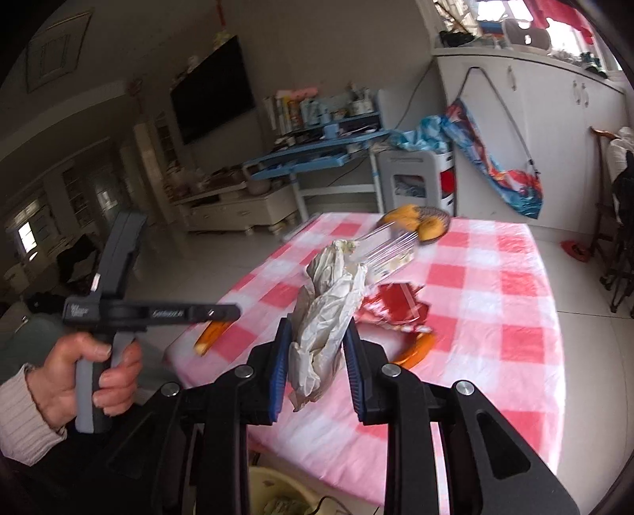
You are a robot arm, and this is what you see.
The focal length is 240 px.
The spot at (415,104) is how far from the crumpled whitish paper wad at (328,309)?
57.8 inches

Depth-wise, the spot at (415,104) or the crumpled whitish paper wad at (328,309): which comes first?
the crumpled whitish paper wad at (328,309)

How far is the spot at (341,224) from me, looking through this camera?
21.2 inches

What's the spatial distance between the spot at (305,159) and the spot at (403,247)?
39.4 inches

